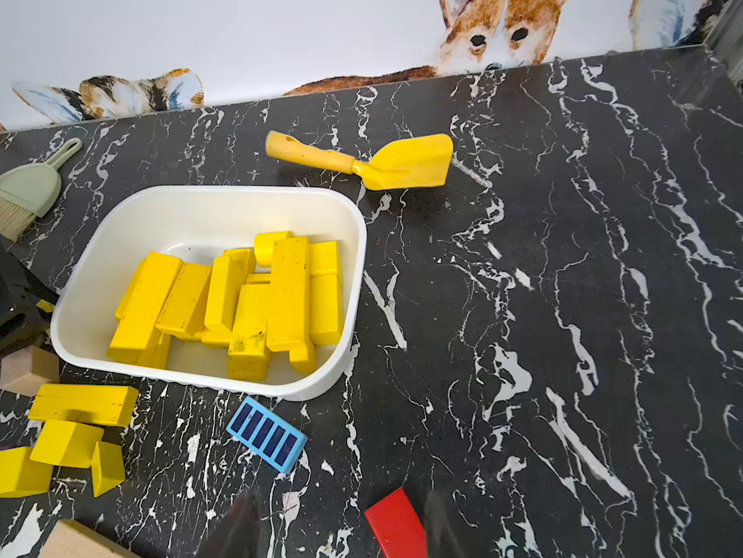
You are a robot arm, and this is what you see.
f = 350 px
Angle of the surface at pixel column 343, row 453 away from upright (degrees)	90
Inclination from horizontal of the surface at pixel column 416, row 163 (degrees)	11
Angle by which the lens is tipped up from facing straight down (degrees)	32
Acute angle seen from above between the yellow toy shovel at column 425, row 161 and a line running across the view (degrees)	7
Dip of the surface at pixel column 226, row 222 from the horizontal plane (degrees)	83
